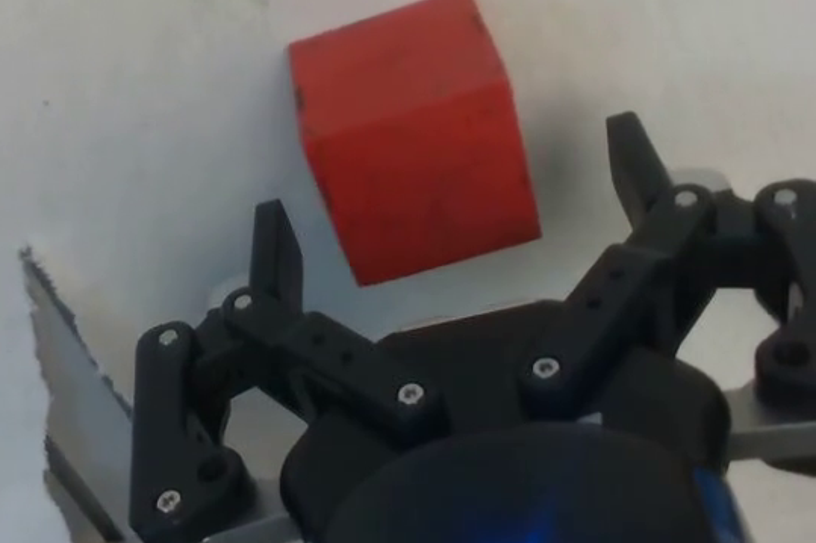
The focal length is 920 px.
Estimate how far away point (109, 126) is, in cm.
25.8
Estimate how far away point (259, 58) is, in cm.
24.7
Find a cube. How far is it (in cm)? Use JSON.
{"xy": [414, 133], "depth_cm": 20.8}
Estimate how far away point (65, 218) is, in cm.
27.7
